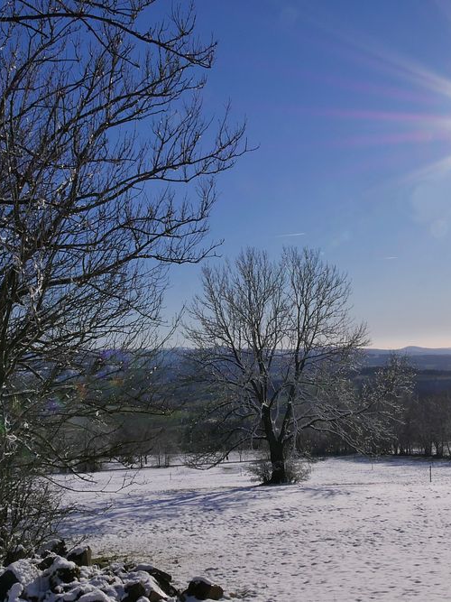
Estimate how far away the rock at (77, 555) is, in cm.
665.2
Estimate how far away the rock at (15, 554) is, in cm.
631.6
